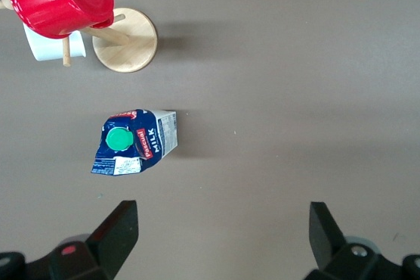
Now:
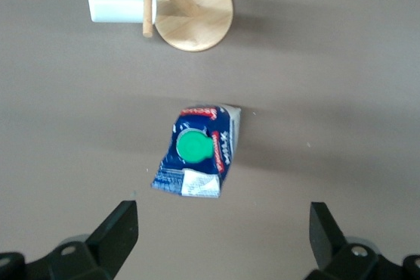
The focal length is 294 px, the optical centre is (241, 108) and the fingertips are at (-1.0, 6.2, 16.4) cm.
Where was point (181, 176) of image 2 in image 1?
[113, 163]
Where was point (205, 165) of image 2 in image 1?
[129, 151]
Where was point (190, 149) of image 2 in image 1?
[117, 141]
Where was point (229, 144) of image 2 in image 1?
[157, 138]
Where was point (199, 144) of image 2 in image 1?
[123, 137]
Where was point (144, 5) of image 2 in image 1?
[63, 45]
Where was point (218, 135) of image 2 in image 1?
[146, 131]
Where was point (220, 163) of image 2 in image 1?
[147, 151]
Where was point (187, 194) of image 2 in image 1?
[118, 173]
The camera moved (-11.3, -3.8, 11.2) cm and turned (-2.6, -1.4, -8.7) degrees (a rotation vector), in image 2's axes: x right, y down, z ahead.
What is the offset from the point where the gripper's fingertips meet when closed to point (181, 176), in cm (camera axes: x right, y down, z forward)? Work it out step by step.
Same point in image 1: (113, 163)
Lens distortion: small
Without the rotation = (113, 163) rotated by (2.6, 1.4, 8.7) degrees = (116, 130)
Parallax in x = 116 - 181 = -65 px
Pixels from centre = 116 - 241 = -125 px
Depth = (focal length · move right - pixels from centre · move ahead) / parallax = (294 · (-11.3) - (-125) · 11.2) / (-65) = (-3322.2 - (-1400)) / (-65) = -1922.2 / (-65) = 29.6 cm
Right of the camera = (x - centre x) · depth / focal length = (181 - 241) · 29.6 / 294 = -6.0 cm
Down from the camera = (y - centre y) · depth / focal length = (176 - 108) · 29.6 / 294 = 6.8 cm
Offset = (right, down, depth) - fingertips = (-6.0, 6.8, 29.6) - (-1.0, 6.2, 16.4) = (-5.0, 0.6, 13.2) cm
Is that point where the fingertips would close? no
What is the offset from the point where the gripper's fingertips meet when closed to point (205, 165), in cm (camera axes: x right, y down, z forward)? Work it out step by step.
Same point in image 1: (129, 151)
Lens distortion: small
Without the rotation = (129, 151) rotated by (2.6, 1.4, 8.7) degrees = (133, 121)
Parallax in x = 133 - 205 = -72 px
Pixels from centre = 133 - 241 = -108 px
Depth = (focal length · move right - pixels from centre · move ahead) / parallax = (294 · (-11.3) - (-108) · 11.2) / (-72) = (-3322.2 - (-1209.6)) / (-72) = -2112.6 / (-72) = 29.3 cm
Right of the camera = (x - centre x) · depth / focal length = (205 - 241) · 29.3 / 294 = -3.6 cm
Down from the camera = (y - centre y) · depth / focal length = (165 - 108) · 29.3 / 294 = 5.7 cm
Offset = (right, down, depth) - fingertips = (-3.6, 5.7, 29.3) - (-1.0, 6.2, 16.4) = (-2.6, -0.5, 12.9) cm
Is that point where the fingertips would close? no
